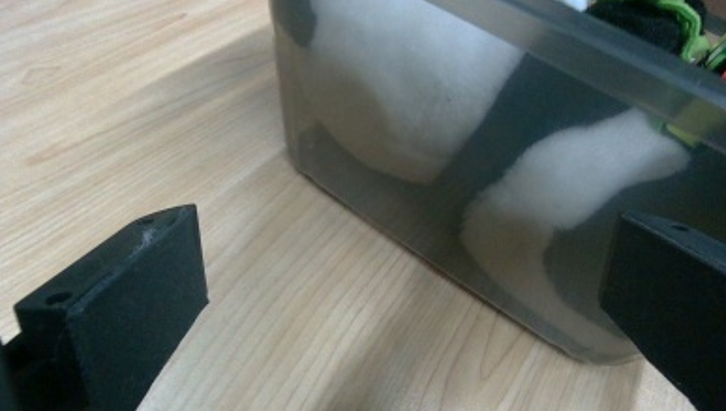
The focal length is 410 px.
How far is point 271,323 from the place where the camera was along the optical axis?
0.549ft

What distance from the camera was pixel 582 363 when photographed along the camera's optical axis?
0.588ft

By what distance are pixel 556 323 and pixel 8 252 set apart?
22.8 cm

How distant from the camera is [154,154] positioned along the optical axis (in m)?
0.21

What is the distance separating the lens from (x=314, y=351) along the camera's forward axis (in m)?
0.16

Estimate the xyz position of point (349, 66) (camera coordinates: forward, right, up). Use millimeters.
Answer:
(146, -5, 50)

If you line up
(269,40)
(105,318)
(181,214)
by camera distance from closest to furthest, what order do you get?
(105,318) → (181,214) → (269,40)

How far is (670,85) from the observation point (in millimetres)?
79

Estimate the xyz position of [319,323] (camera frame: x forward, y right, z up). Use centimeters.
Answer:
(17.1, -1.8, -5.0)

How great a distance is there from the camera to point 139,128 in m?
0.22

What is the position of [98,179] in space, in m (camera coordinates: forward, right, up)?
(0.195, -0.127, 0.013)

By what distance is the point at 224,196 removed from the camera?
7.93 inches

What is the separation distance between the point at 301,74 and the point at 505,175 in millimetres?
89

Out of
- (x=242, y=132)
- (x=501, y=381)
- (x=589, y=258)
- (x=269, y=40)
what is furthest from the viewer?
(x=269, y=40)

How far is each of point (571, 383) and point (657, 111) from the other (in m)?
0.13

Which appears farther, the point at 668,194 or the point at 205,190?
the point at 205,190

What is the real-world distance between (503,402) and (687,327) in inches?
4.32

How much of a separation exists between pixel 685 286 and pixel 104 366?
9.6cm

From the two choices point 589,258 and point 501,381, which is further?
point 501,381

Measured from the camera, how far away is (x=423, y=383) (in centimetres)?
16.3

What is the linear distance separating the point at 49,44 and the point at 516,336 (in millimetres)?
311

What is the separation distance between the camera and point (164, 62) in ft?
0.83

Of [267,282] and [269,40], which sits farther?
[269,40]
